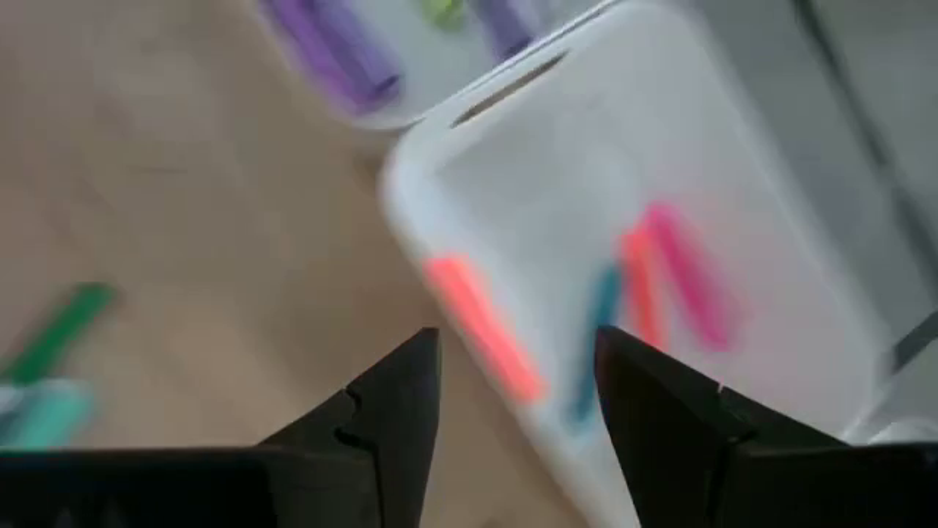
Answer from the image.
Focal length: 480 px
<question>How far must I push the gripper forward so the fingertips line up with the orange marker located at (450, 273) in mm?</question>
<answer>117 mm.</answer>
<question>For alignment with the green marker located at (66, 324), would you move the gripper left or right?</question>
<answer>Left.</answer>
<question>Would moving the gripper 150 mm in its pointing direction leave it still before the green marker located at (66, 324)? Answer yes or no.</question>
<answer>No.</answer>
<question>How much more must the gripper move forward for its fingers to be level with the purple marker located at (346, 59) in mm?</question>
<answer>132 mm.</answer>
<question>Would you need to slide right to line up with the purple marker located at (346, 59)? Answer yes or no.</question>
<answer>No.</answer>
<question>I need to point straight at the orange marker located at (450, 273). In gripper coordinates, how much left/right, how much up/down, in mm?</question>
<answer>Left: 23 mm / down: 28 mm.</answer>
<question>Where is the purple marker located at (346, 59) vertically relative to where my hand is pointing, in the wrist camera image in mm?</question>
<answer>Up: 68 mm.</answer>
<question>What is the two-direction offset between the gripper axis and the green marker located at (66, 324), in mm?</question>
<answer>Left: 182 mm / down: 37 mm.</answer>
